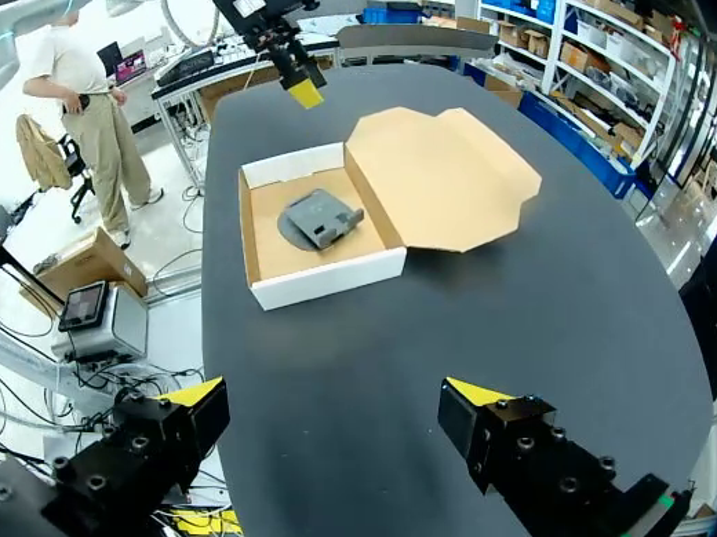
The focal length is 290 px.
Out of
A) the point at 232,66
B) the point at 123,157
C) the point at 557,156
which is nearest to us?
the point at 557,156

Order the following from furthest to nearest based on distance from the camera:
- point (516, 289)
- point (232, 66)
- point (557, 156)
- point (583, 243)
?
1. point (232, 66)
2. point (557, 156)
3. point (583, 243)
4. point (516, 289)

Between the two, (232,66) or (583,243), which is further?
(232,66)

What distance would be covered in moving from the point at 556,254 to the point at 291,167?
356mm

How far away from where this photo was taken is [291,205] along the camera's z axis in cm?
32.9

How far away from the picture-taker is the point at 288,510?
0.16 metres

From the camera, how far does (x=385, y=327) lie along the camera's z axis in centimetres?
25.3

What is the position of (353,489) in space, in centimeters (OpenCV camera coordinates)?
(0.0, 16.6, 17.2)

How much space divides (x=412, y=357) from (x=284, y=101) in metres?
0.59

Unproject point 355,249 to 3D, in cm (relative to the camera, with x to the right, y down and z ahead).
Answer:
(-0.4, -1.9, 30.2)

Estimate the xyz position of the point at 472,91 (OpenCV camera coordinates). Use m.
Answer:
(0.305, -0.466, 0.618)

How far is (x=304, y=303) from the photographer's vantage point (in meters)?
0.27

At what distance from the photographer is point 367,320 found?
0.26 meters

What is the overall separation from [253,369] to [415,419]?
0.14 m

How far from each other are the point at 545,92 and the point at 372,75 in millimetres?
2512

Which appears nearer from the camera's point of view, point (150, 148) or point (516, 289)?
point (516, 289)

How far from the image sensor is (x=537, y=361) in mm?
228

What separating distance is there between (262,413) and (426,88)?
729 millimetres

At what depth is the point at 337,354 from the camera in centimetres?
23.9

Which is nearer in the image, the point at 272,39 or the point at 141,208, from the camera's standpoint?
the point at 272,39

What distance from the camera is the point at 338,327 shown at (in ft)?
0.83

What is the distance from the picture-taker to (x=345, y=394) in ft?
0.72

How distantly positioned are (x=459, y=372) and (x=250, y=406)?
180mm
